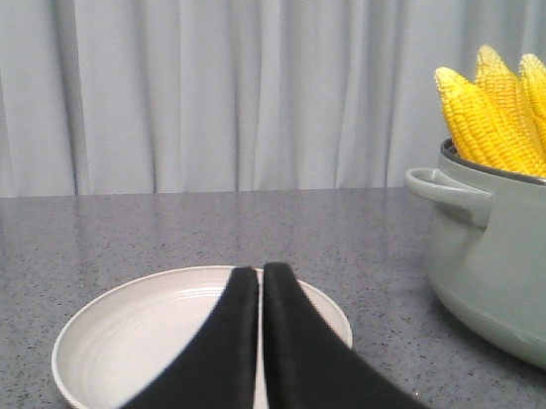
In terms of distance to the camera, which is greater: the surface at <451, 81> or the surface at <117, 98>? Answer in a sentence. In terms of distance to the camera, between the surface at <451, 81> and the surface at <117, 98> the larger belongs to the surface at <117, 98>.
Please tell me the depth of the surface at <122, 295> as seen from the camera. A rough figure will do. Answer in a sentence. From the viewpoint of this photo, the surface at <122, 295> is 39 cm away.
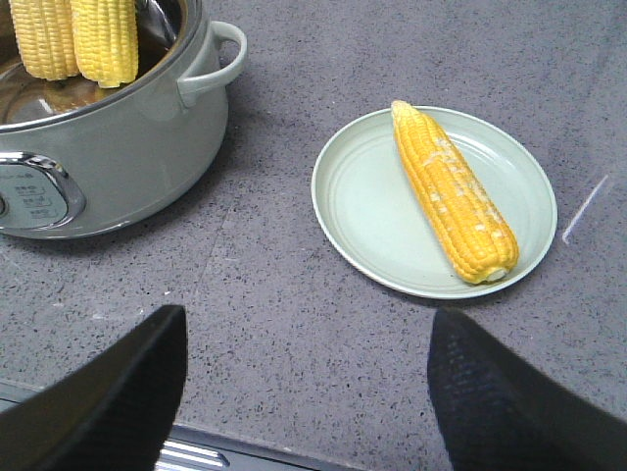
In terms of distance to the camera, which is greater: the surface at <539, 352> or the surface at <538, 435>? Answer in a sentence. In terms of distance to the camera, between the surface at <539, 352> and the surface at <538, 435> the larger belongs to the surface at <539, 352>.
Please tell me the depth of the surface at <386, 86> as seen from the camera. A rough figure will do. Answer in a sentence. From the viewpoint of this photo, the surface at <386, 86> is 51 cm away.
